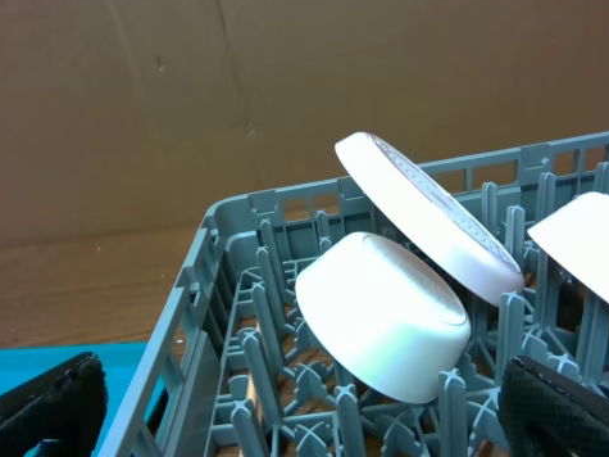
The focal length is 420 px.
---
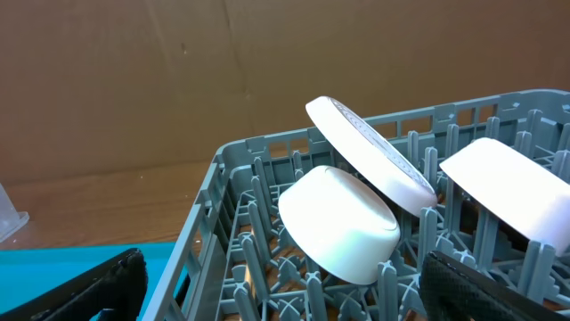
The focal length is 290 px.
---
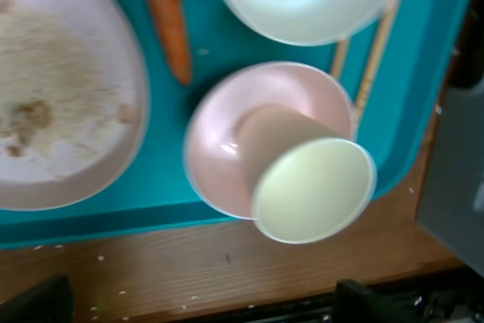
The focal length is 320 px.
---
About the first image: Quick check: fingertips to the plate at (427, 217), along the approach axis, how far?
Looking down the gripper's axis, the fingertips are behind the plate at (427, 217) by 0.160 meters.
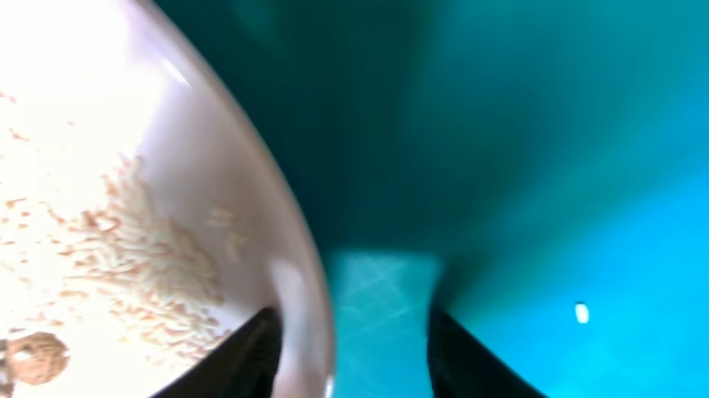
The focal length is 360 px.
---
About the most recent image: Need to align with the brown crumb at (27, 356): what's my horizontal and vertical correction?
The gripper is lined up with the brown crumb at (27, 356) once it moves 0.083 meters left and 0.004 meters down.
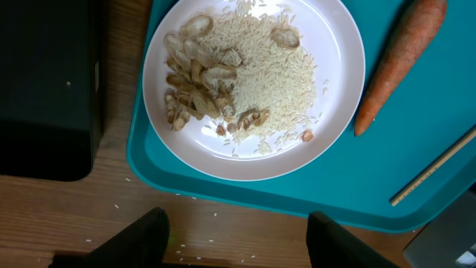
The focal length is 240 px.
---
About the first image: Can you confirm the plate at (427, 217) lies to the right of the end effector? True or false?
True.
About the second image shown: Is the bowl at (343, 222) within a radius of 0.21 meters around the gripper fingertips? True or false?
True.
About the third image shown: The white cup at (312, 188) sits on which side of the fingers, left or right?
For alignment with the white cup at (312, 188), the direction of travel is right.
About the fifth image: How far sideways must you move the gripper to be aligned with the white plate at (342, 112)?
The off-center distance of the white plate at (342, 112) from the gripper centerline is 0.099 meters right.
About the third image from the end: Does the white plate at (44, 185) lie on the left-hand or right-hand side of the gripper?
The side of the gripper that the white plate at (44, 185) is on is the left.
